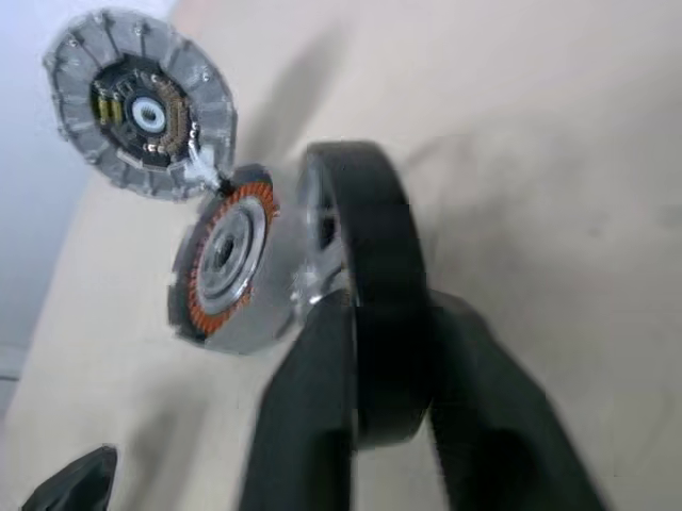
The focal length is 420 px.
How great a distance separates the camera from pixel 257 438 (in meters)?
0.061

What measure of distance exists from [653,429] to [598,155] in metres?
0.069

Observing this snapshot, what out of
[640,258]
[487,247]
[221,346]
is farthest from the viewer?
[221,346]

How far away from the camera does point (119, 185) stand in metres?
0.232

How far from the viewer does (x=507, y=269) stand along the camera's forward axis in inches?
4.82

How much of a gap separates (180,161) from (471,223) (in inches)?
6.26

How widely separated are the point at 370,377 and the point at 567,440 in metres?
0.032

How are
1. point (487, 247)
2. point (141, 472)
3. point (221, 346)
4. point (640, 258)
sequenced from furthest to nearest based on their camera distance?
point (141, 472) → point (221, 346) → point (487, 247) → point (640, 258)

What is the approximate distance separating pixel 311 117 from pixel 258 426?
0.200m

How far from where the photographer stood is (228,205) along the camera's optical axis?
0.743 feet

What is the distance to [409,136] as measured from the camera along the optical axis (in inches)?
6.71

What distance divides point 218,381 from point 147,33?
16.6 centimetres

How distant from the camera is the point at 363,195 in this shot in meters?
0.085

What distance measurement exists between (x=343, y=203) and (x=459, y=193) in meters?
0.073

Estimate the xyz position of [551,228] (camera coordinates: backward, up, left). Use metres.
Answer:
(-0.117, 0.008, -0.060)

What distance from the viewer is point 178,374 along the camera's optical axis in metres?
0.248

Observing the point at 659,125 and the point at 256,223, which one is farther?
the point at 256,223

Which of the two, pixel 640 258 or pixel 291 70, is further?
pixel 291 70

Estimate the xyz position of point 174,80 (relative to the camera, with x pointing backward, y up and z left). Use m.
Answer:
(-0.199, 0.083, 0.076)

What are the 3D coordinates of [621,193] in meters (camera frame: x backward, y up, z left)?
(-0.107, 0.016, -0.073)

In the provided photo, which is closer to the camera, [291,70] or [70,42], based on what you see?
[70,42]

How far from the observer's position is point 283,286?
173 mm

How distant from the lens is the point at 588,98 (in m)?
0.122
